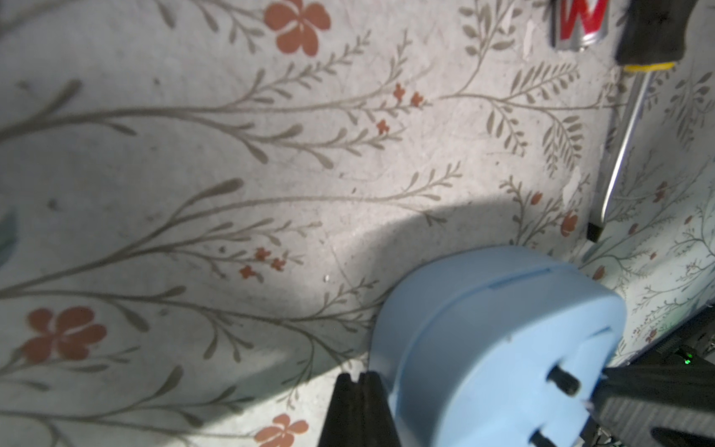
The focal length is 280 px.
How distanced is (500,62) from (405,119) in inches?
1.46

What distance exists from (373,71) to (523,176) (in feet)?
0.238

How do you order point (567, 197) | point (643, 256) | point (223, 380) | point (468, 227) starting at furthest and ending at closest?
point (643, 256) > point (567, 197) > point (468, 227) > point (223, 380)

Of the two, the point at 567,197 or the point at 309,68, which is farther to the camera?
the point at 567,197

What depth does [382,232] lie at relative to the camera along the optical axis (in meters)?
0.090

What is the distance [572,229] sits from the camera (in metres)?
0.135

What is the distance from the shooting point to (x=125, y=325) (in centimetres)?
6.7

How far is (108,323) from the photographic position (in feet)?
0.214

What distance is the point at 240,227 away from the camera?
7.1 cm

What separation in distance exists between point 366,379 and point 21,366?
0.083 meters

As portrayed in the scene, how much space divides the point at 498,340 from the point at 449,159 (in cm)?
5.2

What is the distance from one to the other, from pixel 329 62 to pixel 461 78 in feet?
0.135

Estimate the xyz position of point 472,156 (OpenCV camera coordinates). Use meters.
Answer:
(0.039, -0.021, 0.096)

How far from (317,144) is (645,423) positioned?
0.429 feet

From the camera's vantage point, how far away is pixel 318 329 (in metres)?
0.092

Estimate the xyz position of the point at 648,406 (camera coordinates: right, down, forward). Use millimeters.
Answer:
(91, 54, 88)

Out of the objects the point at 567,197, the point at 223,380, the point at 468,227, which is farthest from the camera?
the point at 567,197

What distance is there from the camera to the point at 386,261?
9.5 centimetres

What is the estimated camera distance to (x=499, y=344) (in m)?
0.072

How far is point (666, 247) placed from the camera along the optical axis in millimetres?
190

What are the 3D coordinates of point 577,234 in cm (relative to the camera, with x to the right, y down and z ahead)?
(10.7, 0.5, 13.9)

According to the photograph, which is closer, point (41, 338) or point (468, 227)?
point (41, 338)

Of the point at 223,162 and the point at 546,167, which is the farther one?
the point at 546,167
